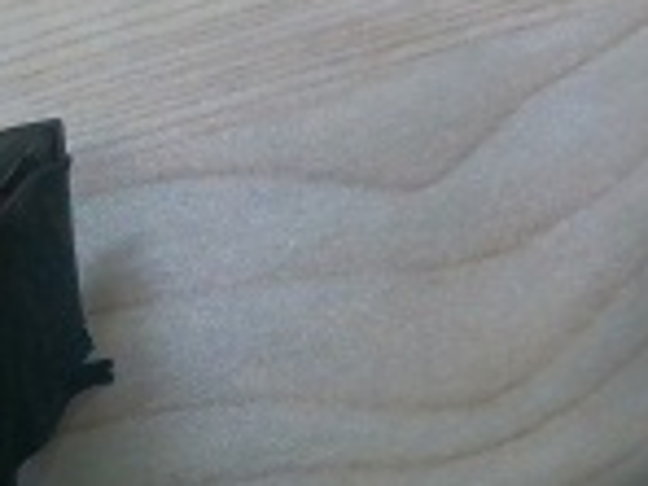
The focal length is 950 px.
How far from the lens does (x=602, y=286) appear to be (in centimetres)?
10.2

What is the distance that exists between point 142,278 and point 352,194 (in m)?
0.025

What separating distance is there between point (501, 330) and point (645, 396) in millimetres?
16

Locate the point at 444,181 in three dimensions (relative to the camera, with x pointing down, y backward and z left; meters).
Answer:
(-0.007, -0.107, -0.014)

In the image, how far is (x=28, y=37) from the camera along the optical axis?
0.116 meters

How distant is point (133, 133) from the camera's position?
0.364 ft

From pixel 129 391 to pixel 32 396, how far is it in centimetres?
1.9

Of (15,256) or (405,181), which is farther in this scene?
(405,181)

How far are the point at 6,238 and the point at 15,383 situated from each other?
0.012 metres

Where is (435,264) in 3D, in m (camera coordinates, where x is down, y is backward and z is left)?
(0.002, -0.104, -0.012)

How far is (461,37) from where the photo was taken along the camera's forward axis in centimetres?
11.5

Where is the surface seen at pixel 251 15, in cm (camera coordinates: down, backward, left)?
(-2.8, -11.6, 0.9)

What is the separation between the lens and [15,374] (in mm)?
79

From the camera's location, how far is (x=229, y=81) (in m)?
0.113

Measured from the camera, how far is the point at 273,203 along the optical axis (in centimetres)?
10.7

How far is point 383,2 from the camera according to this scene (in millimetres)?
117

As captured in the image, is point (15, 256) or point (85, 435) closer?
point (15, 256)

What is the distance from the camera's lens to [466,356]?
3.94 inches
